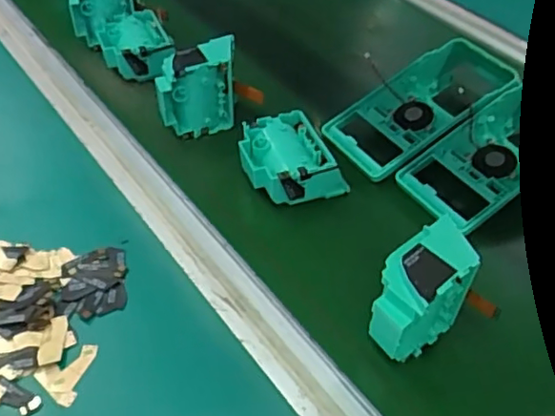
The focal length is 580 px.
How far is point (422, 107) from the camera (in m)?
0.523
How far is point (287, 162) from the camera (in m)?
0.467
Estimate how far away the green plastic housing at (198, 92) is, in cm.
53.0
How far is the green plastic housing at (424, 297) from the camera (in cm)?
37.9
